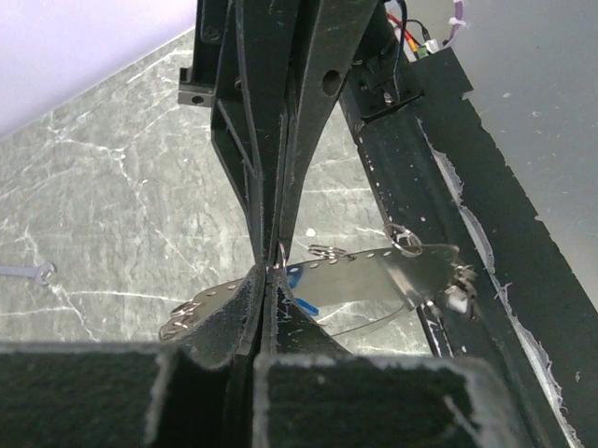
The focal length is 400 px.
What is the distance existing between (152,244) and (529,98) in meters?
0.435

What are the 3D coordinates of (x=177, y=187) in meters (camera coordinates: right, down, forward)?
(-0.157, -0.047, 0.515)

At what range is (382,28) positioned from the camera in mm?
436

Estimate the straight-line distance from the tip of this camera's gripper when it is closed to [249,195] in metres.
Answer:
0.055

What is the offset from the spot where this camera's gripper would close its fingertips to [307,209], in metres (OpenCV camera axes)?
(0.020, -0.034, 0.280)

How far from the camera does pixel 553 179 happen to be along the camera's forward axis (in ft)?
1.134

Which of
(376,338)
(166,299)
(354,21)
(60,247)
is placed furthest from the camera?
(60,247)

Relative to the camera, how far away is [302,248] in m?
0.412

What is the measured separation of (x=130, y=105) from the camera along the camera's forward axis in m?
0.627

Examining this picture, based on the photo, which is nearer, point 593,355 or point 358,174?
point 593,355

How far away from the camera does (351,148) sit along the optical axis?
43.8cm

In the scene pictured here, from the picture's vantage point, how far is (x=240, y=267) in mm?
431

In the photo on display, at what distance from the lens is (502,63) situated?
40.6 centimetres

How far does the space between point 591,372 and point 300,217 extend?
273 millimetres

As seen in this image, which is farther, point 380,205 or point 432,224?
point 380,205

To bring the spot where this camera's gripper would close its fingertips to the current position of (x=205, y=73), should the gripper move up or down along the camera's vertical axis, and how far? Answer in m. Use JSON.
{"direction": "up", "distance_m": 0.092}

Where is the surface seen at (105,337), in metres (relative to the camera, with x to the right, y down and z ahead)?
(-0.228, 0.133, 0.463)

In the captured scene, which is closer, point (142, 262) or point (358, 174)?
point (358, 174)

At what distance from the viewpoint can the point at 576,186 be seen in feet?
1.106

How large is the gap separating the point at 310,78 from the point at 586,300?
280 mm

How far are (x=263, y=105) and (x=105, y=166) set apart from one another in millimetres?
517

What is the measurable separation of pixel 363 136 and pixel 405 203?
0.305 feet

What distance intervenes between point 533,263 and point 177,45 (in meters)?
0.593

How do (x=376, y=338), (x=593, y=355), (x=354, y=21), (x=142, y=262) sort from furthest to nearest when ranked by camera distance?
(x=142, y=262)
(x=376, y=338)
(x=593, y=355)
(x=354, y=21)

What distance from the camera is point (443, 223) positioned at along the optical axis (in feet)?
1.203

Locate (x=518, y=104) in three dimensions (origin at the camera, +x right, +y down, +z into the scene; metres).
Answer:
(0.206, -0.113, 0.383)

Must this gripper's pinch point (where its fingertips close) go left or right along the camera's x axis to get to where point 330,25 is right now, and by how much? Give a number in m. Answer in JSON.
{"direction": "right", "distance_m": 0.022}
